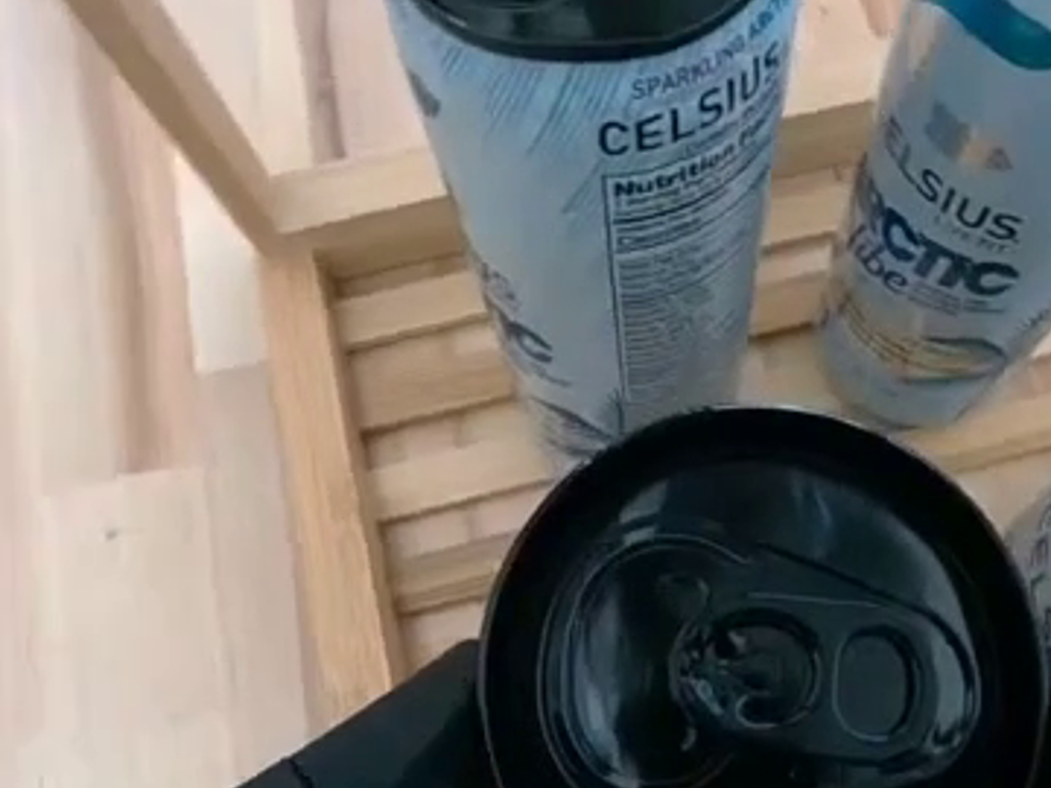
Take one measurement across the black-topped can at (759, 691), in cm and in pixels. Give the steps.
Real size ≈ 5.5 cm
Edges: (483, 691), (1043, 691)
Apparent size = 1043 − 483 = 560 px
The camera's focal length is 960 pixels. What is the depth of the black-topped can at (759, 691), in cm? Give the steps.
Depth = focal length × real size ÷ apparent size = 960 × 5.5 ÷ 560 = 9.4 cm
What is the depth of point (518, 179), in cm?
13.4
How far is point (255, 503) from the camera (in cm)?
26.3
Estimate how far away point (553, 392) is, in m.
0.20
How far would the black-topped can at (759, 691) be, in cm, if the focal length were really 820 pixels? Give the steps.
Depth = focal length × real size ÷ apparent size = 820 × 5.5 ÷ 560 = 8.1 cm
